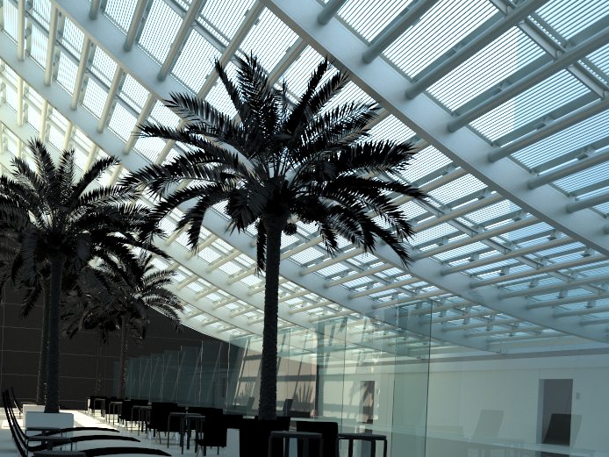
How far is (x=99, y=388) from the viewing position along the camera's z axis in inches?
1484

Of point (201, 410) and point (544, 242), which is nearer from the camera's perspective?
point (544, 242)

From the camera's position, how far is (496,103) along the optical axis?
1301 centimetres

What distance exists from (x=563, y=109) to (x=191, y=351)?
1394 centimetres

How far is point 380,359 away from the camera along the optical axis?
11536 millimetres

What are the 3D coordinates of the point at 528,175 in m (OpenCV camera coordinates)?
(4.15, -0.93, 14.75)

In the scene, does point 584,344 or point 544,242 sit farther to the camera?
point 544,242

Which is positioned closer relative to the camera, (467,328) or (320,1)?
(467,328)

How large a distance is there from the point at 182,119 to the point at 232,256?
8.97 m

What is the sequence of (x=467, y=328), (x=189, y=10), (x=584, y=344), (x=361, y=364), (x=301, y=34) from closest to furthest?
1. (x=584, y=344)
2. (x=467, y=328)
3. (x=361, y=364)
4. (x=301, y=34)
5. (x=189, y=10)

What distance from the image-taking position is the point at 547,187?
48.8ft

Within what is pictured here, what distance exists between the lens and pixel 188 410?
19090mm

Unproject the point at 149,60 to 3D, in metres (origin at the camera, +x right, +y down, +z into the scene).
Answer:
(-3.58, -3.75, 18.98)

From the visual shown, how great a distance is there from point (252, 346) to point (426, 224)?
4914 mm

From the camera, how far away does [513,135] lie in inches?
560

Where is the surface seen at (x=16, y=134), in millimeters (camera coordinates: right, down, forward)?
(-10567, -3325, 29505)

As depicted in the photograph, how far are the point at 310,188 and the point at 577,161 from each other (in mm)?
4566

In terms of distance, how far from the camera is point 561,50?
38.1 feet

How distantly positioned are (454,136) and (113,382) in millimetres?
28849

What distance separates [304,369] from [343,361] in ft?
6.36

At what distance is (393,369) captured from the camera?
11082 mm

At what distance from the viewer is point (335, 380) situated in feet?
41.5

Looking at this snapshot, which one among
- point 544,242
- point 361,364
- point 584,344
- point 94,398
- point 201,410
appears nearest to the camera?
point 584,344
